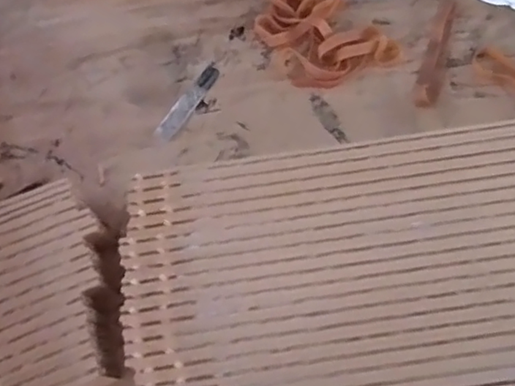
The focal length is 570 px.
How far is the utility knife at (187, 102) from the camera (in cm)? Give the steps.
Opposite edges: (216, 65), (159, 140)
Actual size parallel to the image plane ≈ 13.2 cm
Size in pixels = √((216 - 159)² + (140 - 65)²) = 94 px
Depth = focal length × actual size / size in pixels = 570 × 13.2 / 94 = 80.0 cm
